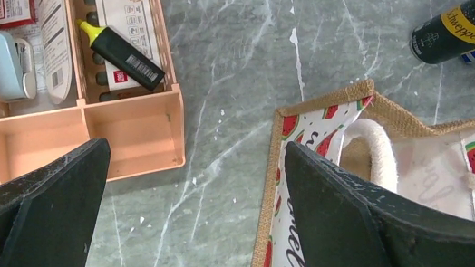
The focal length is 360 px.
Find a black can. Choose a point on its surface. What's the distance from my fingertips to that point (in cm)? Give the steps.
Where the fingertips would meet: at (202, 148), depth ≈ 14.9 cm
Black can: at (459, 31), depth ≈ 39.9 cm
Ahead = object depth - fingertip depth = 39.9 - 14.9 = 25.0 cm
Right of the fingertips ≈ 29.4 cm
Down from the fingertips ≈ -10.2 cm
Distance = sqrt(ahead^2 + right^2 + down^2) = sqrt(25.0^2 + 29.4^2 + (-10.2)^2) = 39.9 cm
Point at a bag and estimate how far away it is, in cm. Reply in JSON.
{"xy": [439, 164], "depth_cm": 30.5}
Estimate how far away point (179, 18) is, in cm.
42.0
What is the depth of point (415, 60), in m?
0.471
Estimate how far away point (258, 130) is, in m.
0.408
